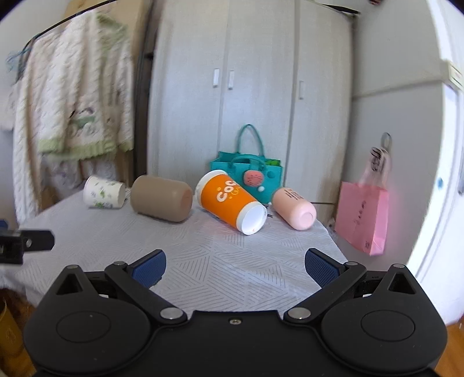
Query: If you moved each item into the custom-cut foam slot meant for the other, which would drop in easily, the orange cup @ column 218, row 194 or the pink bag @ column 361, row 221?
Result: the orange cup
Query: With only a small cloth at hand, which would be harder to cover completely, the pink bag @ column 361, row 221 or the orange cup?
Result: the pink bag
